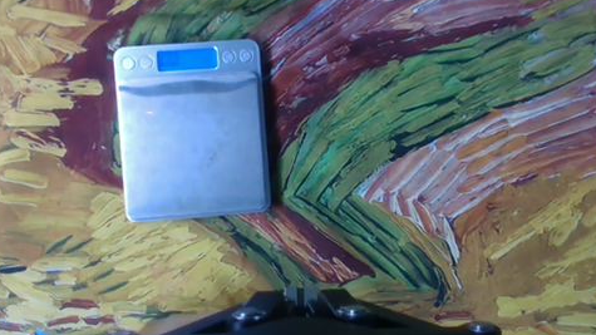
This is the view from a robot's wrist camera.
| the spot at (147, 99) z-depth | 16 in |
| the scale near (193, 127) z-depth | 16 in |
| the spot at (175, 77) z-depth | 16 in |
| the spot at (20, 136) z-depth | 16 in |
